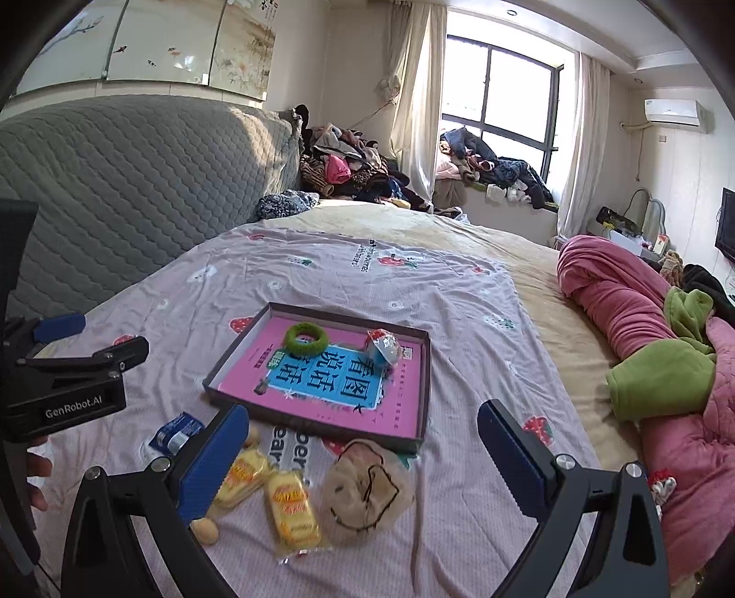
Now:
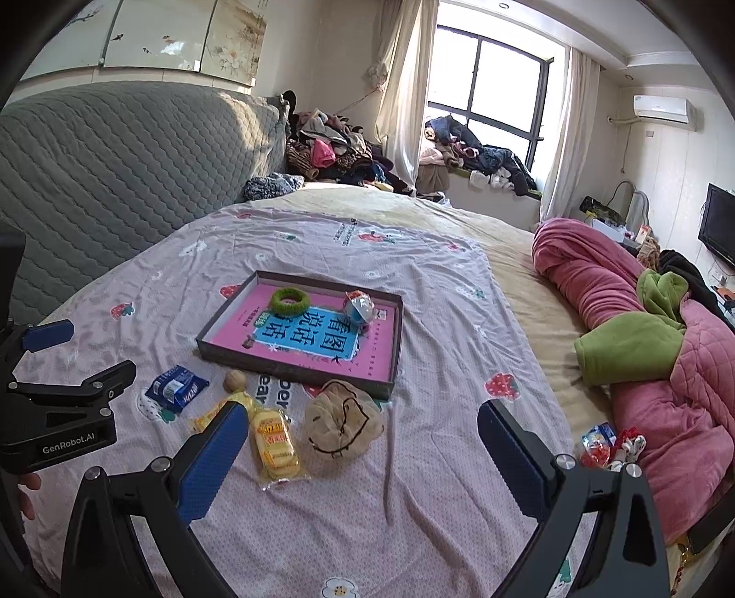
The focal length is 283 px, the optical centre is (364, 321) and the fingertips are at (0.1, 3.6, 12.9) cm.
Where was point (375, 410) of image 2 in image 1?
[403, 475]
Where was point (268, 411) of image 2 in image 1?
[285, 475]
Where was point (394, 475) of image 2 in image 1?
[423, 543]
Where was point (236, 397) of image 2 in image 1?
[248, 454]
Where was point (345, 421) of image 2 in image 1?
[370, 487]
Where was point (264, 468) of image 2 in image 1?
[282, 539]
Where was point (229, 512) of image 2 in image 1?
[245, 581]
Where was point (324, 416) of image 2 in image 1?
[348, 485]
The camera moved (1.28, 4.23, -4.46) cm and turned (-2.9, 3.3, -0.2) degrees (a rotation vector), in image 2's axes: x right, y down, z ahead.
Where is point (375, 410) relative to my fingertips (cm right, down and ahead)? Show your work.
Match in image 1: (403, 475)
Lens distortion: too large to triangulate
Depth by eye ≈ 29.0 cm
Right of the camera ≈ 1.1 cm
Down from the camera ≈ 9.3 cm
From the fingertips = (right, down, depth) − fingertips = (1.1, 9.3, 29.0) − (0.1, 3.6, 12.9) = (1.0, 5.7, 16.1) cm
Between the fingers? no
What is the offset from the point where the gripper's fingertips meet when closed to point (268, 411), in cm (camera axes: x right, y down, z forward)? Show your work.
Match in image 1: (285, 475)
Lens distortion: too large to triangulate
Depth by eye ≈ 30.1 cm
Right of the camera ≈ -11.0 cm
Down from the camera ≈ 10.3 cm
From the fingertips = (right, down, depth) − fingertips = (-11.0, 10.3, 30.1) − (0.1, 3.6, 12.9) = (-11.1, 6.7, 17.2) cm
Between the fingers? no
